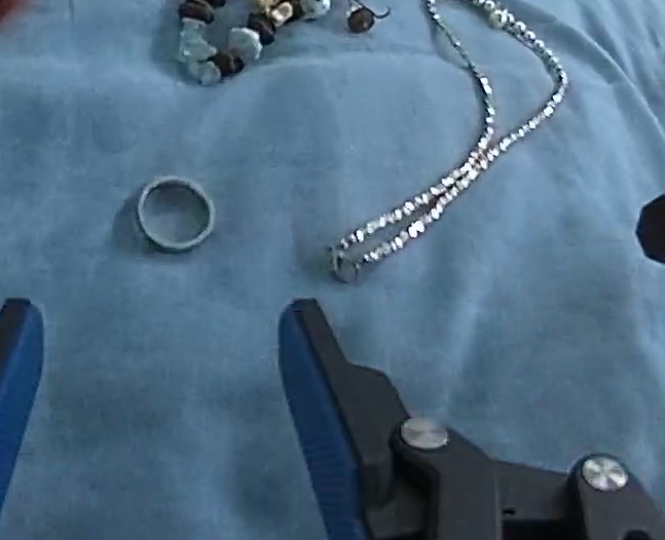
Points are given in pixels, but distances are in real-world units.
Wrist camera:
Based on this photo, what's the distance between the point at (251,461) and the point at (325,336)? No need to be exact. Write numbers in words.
two inches

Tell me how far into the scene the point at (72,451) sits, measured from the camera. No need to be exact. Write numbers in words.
five inches

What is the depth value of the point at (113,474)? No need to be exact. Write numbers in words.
five inches

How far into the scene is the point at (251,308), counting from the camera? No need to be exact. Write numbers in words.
six inches

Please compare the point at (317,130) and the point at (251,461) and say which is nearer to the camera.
the point at (251,461)

